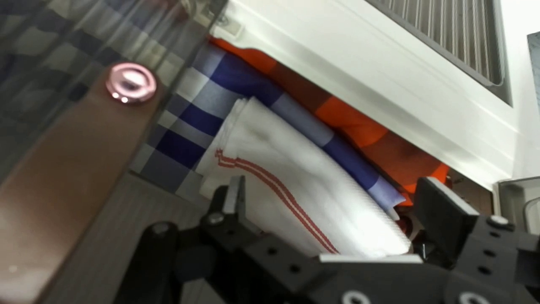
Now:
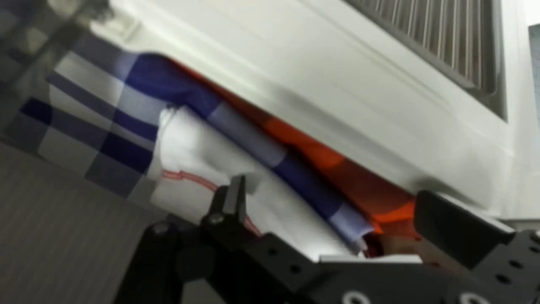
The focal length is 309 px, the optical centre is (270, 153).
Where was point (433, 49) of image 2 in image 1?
[448, 48]
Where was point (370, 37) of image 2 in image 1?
[401, 39]
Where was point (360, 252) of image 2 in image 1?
[393, 221]
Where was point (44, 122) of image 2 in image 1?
hidden
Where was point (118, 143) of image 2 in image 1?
[173, 140]
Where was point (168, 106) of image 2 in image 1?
[240, 97]
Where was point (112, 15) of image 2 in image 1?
[227, 21]
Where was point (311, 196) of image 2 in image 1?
[354, 170]
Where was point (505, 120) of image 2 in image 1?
[511, 106]
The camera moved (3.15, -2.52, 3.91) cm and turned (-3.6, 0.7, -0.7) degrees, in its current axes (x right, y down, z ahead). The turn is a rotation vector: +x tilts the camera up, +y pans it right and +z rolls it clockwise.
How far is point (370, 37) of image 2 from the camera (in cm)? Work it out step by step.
In image 1: (401, 39)
Lens distortion: small
Corrected for the turn = (401, 39) rotated by (3.6, -0.7, 0.7) degrees = (401, 19)
Shift in x = 401 - 370 = 31 px
Pixels from centre = 401 - 270 = 131 px
Depth = (focal length * move right - pixels from centre * move ahead) / shift = (309 * 3.15 - 131 * 3.91) / 31 = (973.35 - 512.21) / 31 = 461.14 / 31 = 14.9 cm
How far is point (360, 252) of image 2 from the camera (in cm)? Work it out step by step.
In image 1: (393, 221)
Lens distortion: small
Corrected for the turn = (393, 221) rotated by (3.6, -0.7, 0.7) degrees = (387, 202)
Shift in y = 202 - 252 = -50 px
Pixels from centre = 202 - 153 = 49 px
Depth = (focal length * move down - pixels from centre * move ahead) / shift = (309 * (-2.52) - 49 * 3.91) / (-50) = (-778.68 - 191.59) / (-50) = -970.27 / (-50) = 19.4 cm
